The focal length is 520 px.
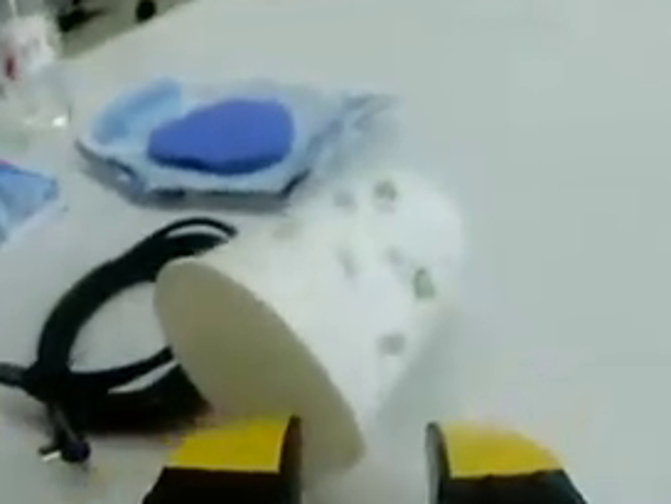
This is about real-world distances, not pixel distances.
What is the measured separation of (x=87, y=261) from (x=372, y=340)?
19.4 centimetres

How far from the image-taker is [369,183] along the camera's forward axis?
0.518 feet

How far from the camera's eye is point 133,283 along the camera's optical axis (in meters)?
0.234

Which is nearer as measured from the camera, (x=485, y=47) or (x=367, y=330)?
(x=367, y=330)

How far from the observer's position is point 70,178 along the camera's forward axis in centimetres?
35.3

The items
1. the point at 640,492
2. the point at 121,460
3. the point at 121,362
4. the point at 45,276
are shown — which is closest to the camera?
the point at 640,492

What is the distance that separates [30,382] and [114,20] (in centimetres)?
545.3

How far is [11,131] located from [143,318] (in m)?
0.433

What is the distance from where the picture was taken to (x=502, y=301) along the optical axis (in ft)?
0.599

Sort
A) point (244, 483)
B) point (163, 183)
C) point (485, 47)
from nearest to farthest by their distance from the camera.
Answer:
point (244, 483), point (163, 183), point (485, 47)

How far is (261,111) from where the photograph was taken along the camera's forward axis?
336 millimetres

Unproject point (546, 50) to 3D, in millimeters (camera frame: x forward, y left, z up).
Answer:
(369, -169, 158)

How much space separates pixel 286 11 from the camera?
0.654 m

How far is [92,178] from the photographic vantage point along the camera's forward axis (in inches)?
13.51

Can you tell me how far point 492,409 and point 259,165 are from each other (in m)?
0.196

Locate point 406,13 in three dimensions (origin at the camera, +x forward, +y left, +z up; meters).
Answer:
(0.531, -0.078, 0.262)

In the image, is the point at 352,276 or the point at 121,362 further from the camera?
the point at 121,362

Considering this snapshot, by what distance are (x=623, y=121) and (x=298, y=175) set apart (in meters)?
0.188

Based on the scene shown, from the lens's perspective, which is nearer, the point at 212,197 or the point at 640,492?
the point at 640,492

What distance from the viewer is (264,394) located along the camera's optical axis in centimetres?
12.9

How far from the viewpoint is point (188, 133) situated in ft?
1.102

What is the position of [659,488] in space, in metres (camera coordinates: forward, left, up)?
(0.112, -0.086, -0.067)

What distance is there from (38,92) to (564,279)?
483 millimetres
